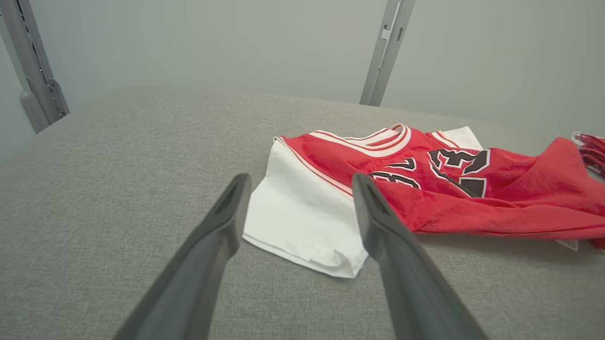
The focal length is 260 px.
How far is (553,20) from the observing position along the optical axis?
741mm

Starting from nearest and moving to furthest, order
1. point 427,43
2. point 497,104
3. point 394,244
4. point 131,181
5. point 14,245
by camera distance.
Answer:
point 394,244 < point 14,245 < point 131,181 < point 427,43 < point 497,104

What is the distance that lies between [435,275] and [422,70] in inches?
35.24

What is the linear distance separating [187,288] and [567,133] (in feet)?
4.680

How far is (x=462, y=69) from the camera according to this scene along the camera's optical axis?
82.0 cm

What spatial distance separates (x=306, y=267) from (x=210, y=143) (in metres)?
0.197

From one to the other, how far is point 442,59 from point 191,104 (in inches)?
30.33

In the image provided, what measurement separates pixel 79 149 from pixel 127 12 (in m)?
0.593

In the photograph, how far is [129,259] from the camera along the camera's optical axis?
19.1 cm

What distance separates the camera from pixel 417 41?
0.761 meters

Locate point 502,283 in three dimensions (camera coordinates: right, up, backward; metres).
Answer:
(0.182, -0.104, -0.230)

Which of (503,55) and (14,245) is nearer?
(14,245)

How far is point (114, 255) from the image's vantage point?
190mm

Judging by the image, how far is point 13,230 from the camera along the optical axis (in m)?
0.190

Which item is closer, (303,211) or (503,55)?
(303,211)

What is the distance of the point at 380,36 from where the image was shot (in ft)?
2.438

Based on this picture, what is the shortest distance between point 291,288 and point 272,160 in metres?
0.127

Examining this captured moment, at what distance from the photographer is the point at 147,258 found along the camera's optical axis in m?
0.194

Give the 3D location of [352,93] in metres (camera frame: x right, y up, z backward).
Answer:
(0.163, 0.252, -0.839)

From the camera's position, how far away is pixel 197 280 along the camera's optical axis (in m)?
0.063

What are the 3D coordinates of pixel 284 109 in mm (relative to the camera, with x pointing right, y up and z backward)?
(-32, 105, -434)

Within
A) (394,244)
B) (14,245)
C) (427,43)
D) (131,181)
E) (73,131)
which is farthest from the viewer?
(427,43)

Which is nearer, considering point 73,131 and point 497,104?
point 73,131
